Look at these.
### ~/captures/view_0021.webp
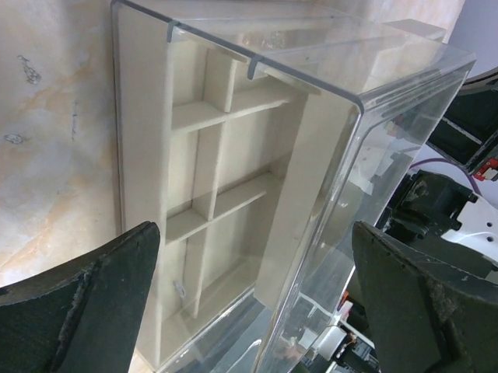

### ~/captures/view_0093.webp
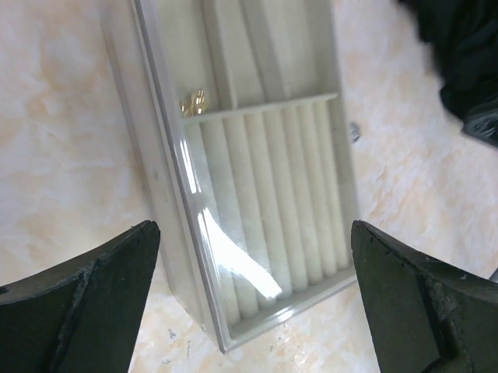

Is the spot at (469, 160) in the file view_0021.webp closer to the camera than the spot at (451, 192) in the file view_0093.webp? yes
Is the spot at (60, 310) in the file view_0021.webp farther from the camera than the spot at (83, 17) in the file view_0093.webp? no
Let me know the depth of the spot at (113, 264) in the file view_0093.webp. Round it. 10 centimetres
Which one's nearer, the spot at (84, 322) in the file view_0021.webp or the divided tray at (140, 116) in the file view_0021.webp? the spot at (84, 322) in the file view_0021.webp
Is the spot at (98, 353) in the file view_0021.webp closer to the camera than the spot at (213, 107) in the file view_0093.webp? yes
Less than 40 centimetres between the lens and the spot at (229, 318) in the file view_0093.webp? yes
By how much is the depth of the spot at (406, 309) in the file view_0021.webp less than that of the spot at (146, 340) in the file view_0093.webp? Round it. 20 centimetres
